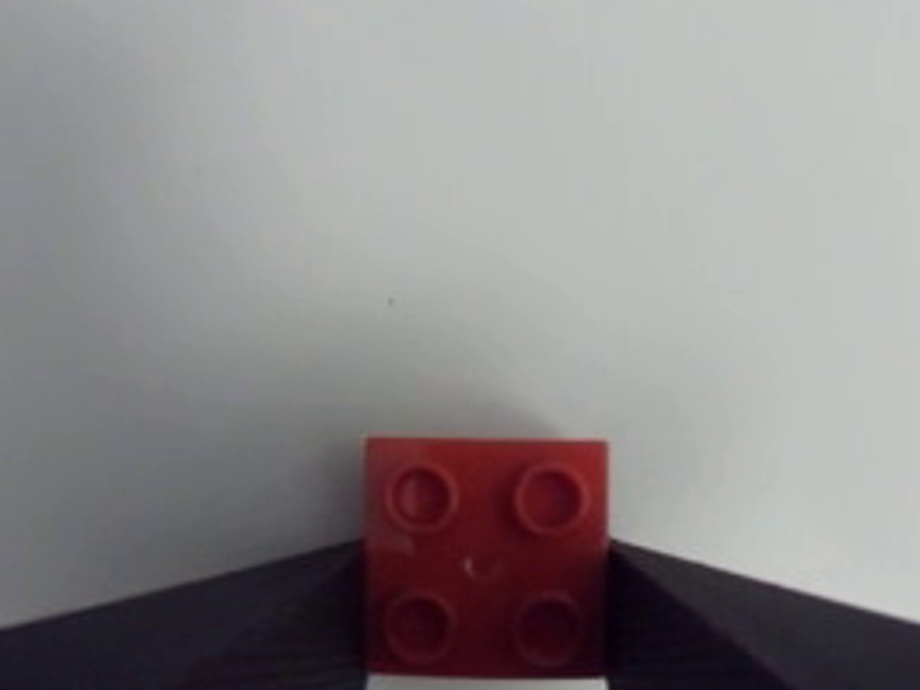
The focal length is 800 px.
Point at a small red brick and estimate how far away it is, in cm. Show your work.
Pixel: (484, 516)
Opposite edges: (484, 439), (484, 677)
Size in pixels = 677 - 439 = 238 px
Real size ≈ 3.2 cm
Depth = focal length · real size / size in pixels = 800 · 3.2 / 238 = 10.8 cm
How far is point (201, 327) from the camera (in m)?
0.121
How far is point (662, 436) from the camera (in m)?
0.126
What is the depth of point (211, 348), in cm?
12.0
